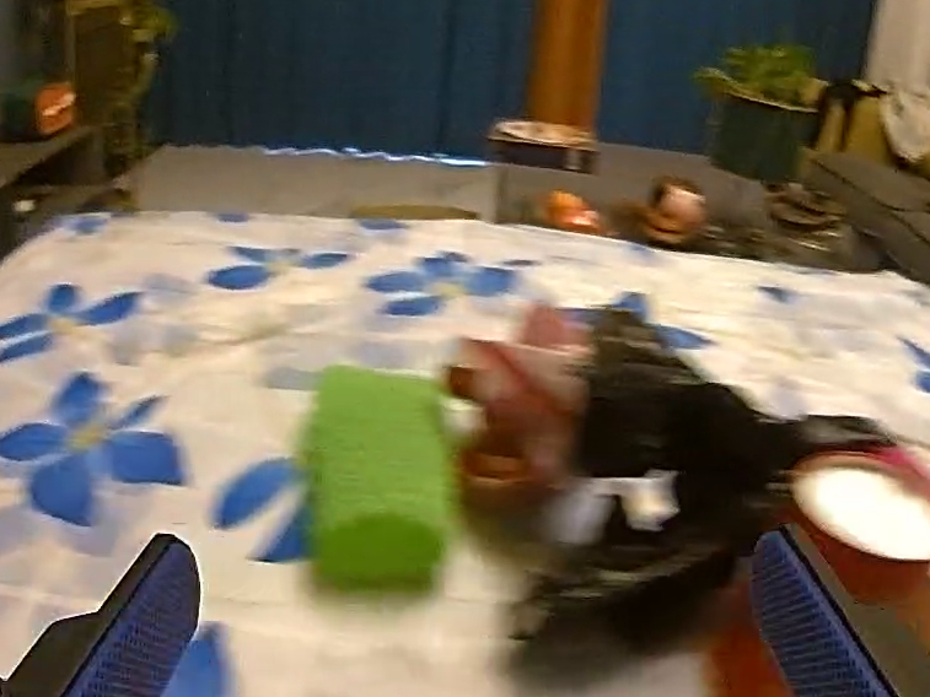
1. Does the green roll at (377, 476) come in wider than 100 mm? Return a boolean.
false
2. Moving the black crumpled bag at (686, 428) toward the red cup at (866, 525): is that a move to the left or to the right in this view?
right
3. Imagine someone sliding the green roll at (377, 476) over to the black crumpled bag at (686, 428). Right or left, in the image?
right
